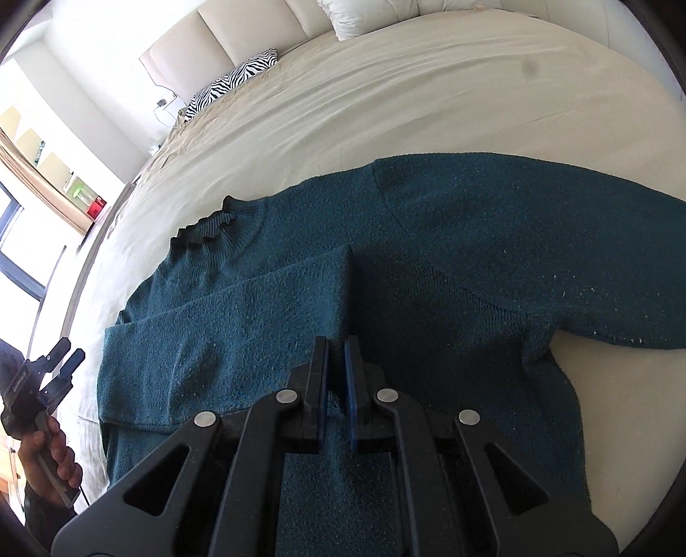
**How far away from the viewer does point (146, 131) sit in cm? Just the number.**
149.2

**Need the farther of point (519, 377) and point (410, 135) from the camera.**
point (410, 135)

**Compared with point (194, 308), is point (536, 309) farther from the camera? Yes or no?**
No

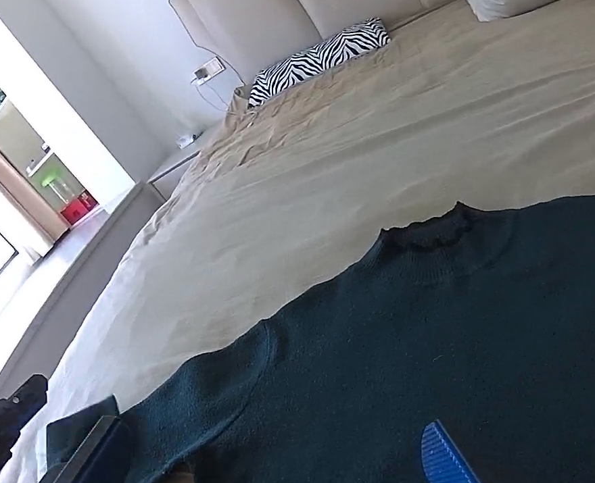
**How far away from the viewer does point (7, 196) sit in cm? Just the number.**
216.1

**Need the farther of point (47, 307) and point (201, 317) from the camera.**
point (47, 307)

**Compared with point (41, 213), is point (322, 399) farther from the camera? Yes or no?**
No

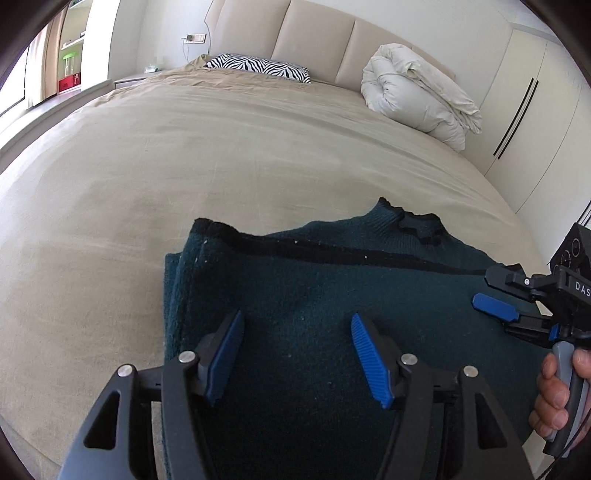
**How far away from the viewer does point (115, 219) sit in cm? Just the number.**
12.8

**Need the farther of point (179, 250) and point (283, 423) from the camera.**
point (179, 250)

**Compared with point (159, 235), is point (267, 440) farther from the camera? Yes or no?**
No

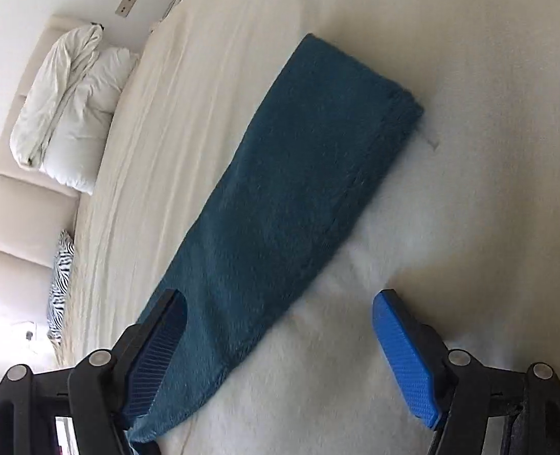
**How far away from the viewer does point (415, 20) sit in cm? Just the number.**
11.6

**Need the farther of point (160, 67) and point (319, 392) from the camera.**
point (160, 67)

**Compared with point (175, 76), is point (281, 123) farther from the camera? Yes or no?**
No

